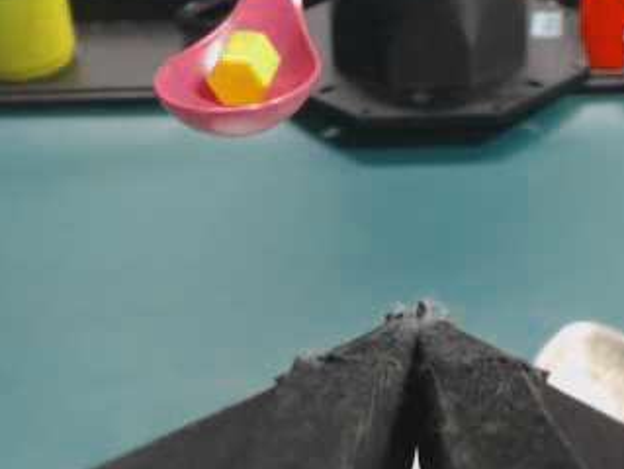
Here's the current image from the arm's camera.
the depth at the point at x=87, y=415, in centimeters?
About 53.3cm

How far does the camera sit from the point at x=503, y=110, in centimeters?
About 69.7cm

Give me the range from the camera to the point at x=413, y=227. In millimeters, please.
About 633mm

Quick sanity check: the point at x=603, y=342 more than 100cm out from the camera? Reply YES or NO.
NO

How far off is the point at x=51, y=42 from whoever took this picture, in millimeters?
About 809mm

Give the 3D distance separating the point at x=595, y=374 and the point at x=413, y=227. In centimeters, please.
About 16.1cm

